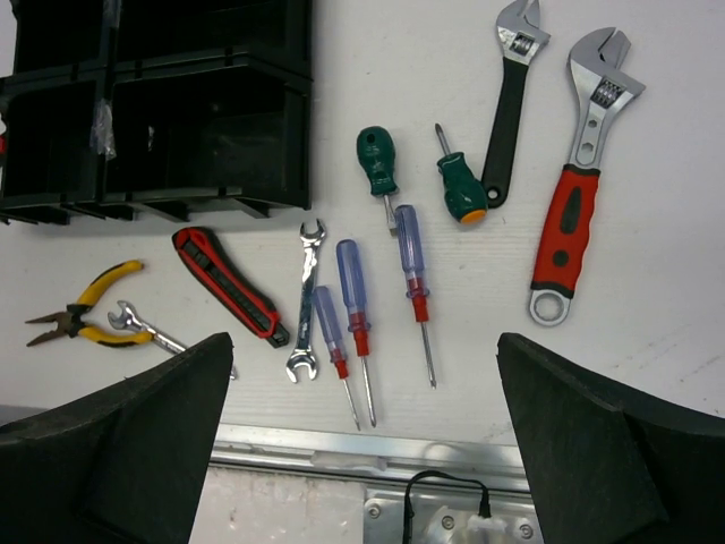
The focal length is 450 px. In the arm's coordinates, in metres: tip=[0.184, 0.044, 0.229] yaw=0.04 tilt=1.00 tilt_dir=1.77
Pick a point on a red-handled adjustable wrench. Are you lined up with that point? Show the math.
Red-handled adjustable wrench: pixel (605, 90)
Going straight down, the gripper lands at: (430, 339)
Gap right in the image ≈ 0.149 m
Gap up in the image ≈ 0.200 m
Image right, in the arm's axes = (cos(yaw), sin(yaw)) = (cos(0.04), sin(0.04)) = (0.999, 0.040)
Image up, in the arm's axes = (-sin(yaw), cos(yaw)) = (-0.040, 0.999)
Move = gap right × image right + gap up × image up = 0.149 × (0.999, 0.040) + 0.200 × (-0.040, 0.999) = (0.141, 0.206) m
New position = tip + move = (0.184, 0.044) + (0.141, 0.206) = (0.325, 0.250) m
Distance to move = √(0.141² + 0.206²) = 0.250 m
Lined up (within 0.02 m)? 0.250 ≥ 0.02, so no
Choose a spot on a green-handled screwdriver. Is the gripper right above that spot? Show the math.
Green-handled screwdriver: pixel (467, 201)
Going straight down, the gripper lands at: (430, 339)
Gap right in the image ≈ 0.035 m
Gap up in the image ≈ 0.111 m
Image right, in the arm's axes = (cos(yaw), sin(yaw)) = (cos(0.04), sin(0.04)) = (0.999, 0.040)
Image up, in the arm's axes = (-sin(yaw), cos(yaw)) = (-0.040, 0.999)
Move = gap right × image right + gap up × image up = 0.035 × (0.999, 0.040) + 0.111 × (-0.040, 0.999) = (0.031, 0.112) m
New position = tip + move = (0.184, 0.044) + (0.031, 0.112) = (0.215, 0.156) m
Distance to move = √(0.031² + 0.112²) = 0.116 m
Lined up (within 0.02 m)? 0.116 ≥ 0.02, so no
